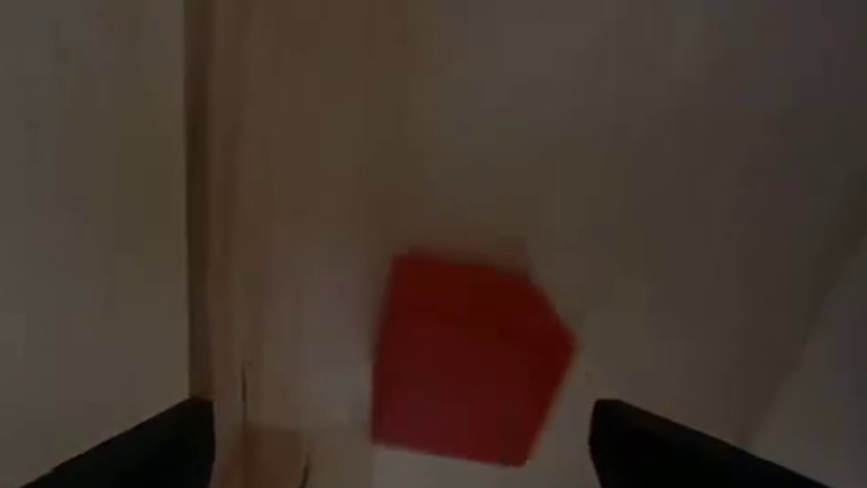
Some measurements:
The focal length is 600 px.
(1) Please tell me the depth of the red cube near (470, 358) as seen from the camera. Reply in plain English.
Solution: From the viewpoint of this photo, the red cube near (470, 358) is 11.1 cm away.
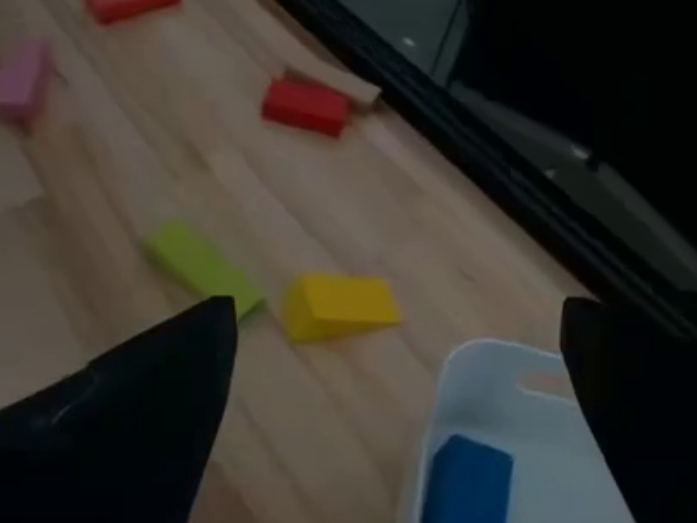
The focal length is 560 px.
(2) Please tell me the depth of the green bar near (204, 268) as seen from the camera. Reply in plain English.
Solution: From the viewpoint of this photo, the green bar near (204, 268) is 31.0 cm away.
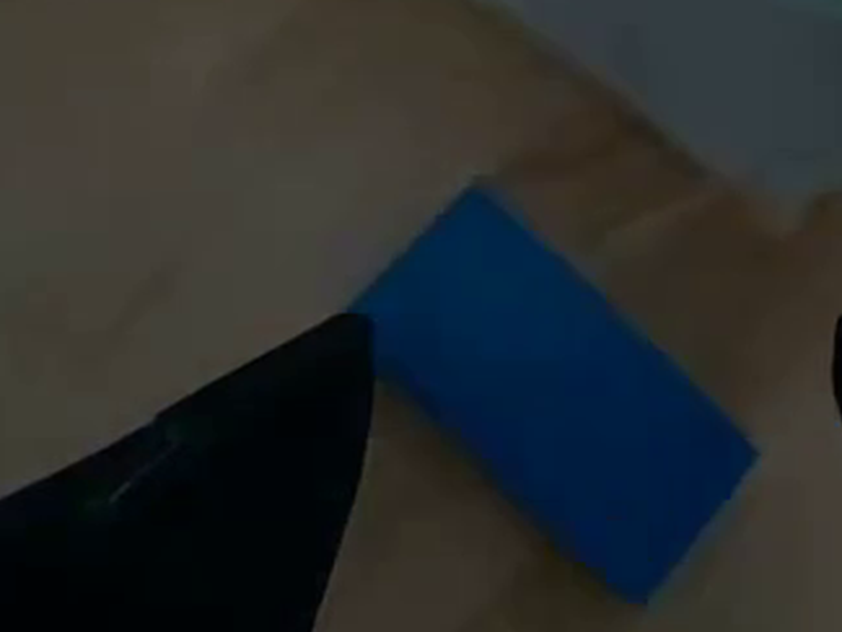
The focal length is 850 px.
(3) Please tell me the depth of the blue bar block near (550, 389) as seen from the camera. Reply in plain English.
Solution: From the viewpoint of this photo, the blue bar block near (550, 389) is 12.8 cm away.
